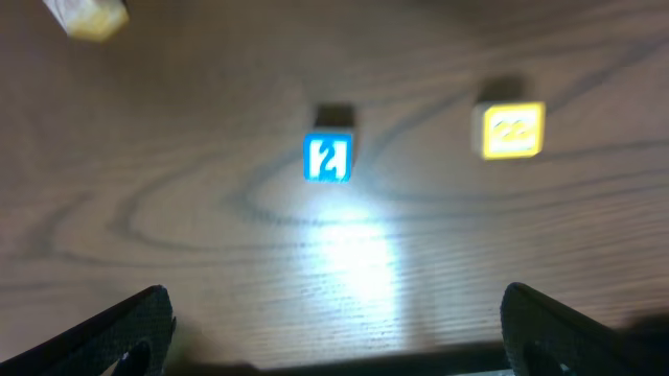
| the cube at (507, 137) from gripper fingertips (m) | 0.154 |
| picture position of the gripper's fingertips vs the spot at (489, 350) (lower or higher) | higher |
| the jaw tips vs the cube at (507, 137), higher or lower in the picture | lower |
